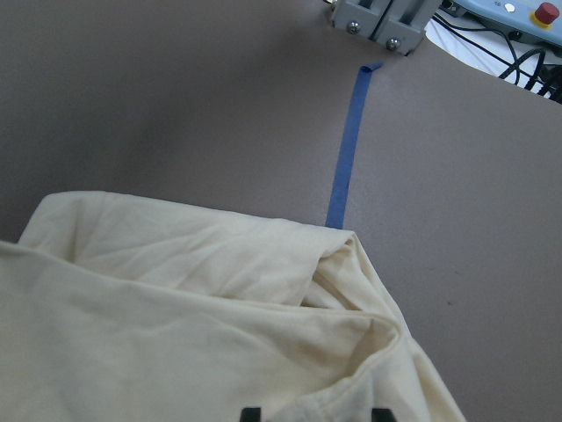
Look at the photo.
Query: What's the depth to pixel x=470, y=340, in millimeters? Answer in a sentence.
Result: Pixel x=470, y=340 appears at a camera distance of 221 millimeters.
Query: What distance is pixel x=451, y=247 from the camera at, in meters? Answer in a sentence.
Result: From the lens, pixel x=451, y=247 is about 0.247 meters away.
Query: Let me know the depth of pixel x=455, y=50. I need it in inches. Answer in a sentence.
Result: Pixel x=455, y=50 is at a depth of 21.0 inches.
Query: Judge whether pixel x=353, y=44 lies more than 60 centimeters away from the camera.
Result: No
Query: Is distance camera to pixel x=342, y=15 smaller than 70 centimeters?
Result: Yes
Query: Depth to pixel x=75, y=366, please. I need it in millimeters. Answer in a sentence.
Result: Seen from the camera, pixel x=75, y=366 lies at a depth of 165 millimeters.
